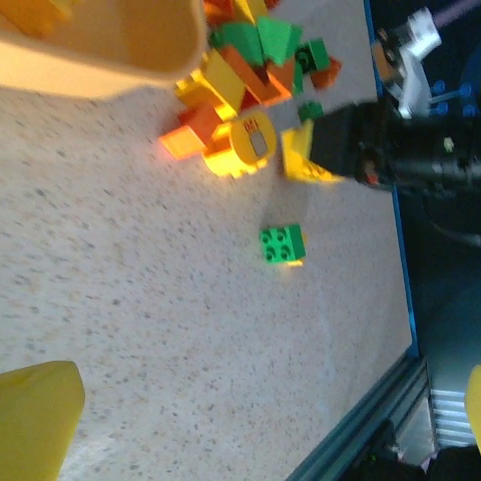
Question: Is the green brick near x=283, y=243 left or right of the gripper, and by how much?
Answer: Right by 8mm.

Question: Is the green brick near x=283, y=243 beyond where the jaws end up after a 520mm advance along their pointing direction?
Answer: No.

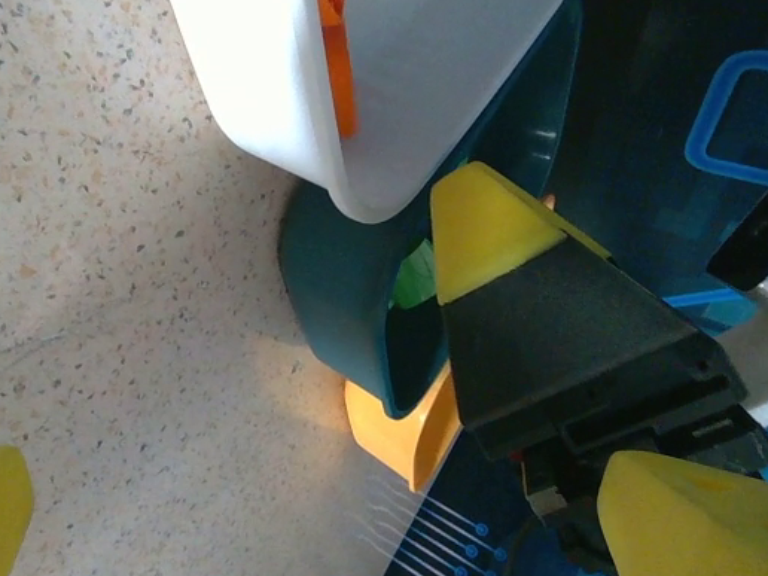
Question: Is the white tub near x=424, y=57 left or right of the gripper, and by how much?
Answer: Right by 50mm.

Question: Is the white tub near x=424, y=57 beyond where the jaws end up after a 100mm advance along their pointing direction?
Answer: Yes.

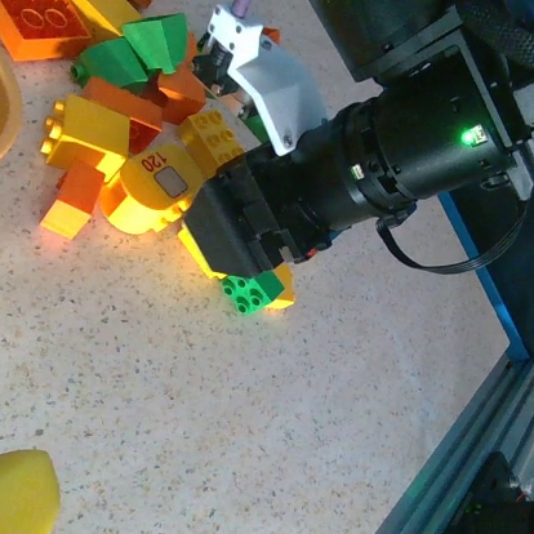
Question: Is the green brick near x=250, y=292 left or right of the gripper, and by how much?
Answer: Left by 36mm.

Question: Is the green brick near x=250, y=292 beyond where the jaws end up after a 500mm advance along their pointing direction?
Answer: No.

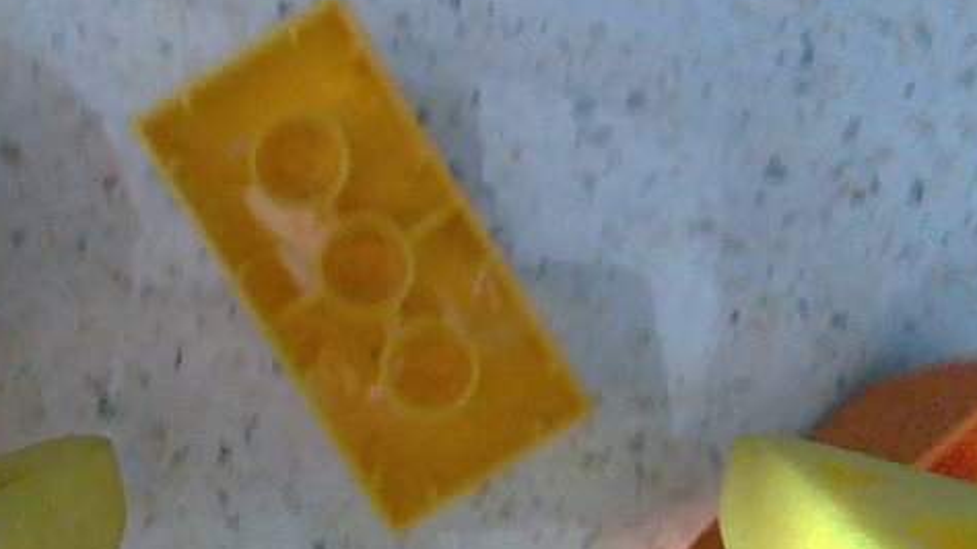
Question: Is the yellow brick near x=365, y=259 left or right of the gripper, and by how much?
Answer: Left by 8mm.

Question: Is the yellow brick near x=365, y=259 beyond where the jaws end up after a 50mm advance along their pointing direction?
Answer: No.

